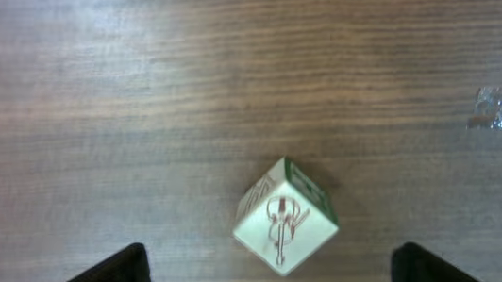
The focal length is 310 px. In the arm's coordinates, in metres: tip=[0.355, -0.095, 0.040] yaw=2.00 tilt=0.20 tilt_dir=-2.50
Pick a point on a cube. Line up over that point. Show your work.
Cube: pixel (287, 222)
Where the gripper would land: (276, 226)
Offset right in the picture: about 0.004 m
Offset up in the picture: about 0.002 m
Picture right, in the arm's axes = (cos(yaw), sin(yaw)) = (cos(2.00), sin(2.00)) = (-0.416, 0.909)
Picture up, in the arm's axes = (-sin(yaw), cos(yaw)) = (-0.909, -0.416)
Move = offset right * picture right + offset up * picture up = 0.004 * (-0.416, 0.909) + 0.002 * (-0.909, -0.416) = (-0.003, 0.003) m
Goal = tip + move = (0.355, -0.095) + (-0.003, 0.003) = (0.352, -0.092) m
Distance to move = sqrt((-0.003)^2 + 0.003^2) = 0.004 m
Lined up to begin with (within 0.02 m)? 0.004 < 0.02, so yes
